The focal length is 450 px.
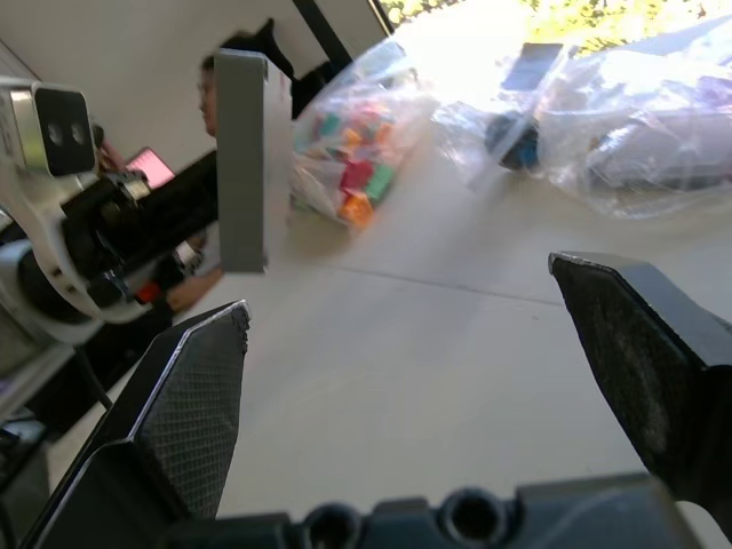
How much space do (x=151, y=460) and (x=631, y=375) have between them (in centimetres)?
7.5

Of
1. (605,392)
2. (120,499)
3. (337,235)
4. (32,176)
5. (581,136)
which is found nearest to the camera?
(120,499)

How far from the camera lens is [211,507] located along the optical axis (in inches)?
2.77

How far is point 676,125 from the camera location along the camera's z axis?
0.28 meters

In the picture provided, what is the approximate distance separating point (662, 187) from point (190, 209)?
0.27m

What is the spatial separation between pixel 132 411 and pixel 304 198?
0.48 meters

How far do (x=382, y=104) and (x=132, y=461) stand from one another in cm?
57.1

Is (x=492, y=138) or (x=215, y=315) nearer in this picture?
(x=215, y=315)

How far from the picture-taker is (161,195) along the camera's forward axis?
0.18m

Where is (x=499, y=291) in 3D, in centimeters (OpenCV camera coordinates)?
(8.8, 1.2, 29.7)

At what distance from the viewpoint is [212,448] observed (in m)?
0.07

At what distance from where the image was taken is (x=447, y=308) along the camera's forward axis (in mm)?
313

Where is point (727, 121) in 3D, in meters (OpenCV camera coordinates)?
(0.217, -0.091, 0.265)

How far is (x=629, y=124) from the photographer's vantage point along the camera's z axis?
30.5 centimetres

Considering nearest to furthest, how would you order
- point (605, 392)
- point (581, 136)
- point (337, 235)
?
point (605, 392), point (581, 136), point (337, 235)

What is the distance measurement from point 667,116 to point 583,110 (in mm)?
65

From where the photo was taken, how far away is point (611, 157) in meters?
0.29

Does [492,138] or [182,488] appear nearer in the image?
[182,488]

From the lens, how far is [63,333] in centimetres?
22.0

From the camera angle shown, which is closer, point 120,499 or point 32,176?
point 120,499

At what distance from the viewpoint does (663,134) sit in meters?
0.28

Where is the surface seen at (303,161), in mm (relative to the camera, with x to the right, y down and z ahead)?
(-75, -131, 531)
